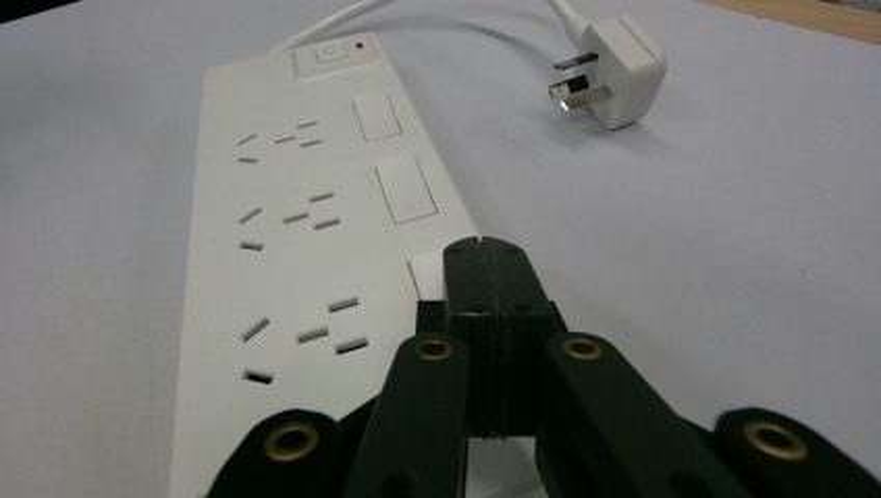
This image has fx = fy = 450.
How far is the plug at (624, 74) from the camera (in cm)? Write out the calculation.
Actual size ≈ 3.5 cm
Endpoints: (578, 54), (657, 89)
Size in pixels = √((657 − 578)² + (89 − 54)²) = 86 px
Depth = focal length × actual size ÷ size in pixels = 450 × 3.5 ÷ 86 = 18.3 cm
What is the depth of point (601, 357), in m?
0.067
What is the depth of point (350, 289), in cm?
12.1
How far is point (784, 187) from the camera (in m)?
0.165
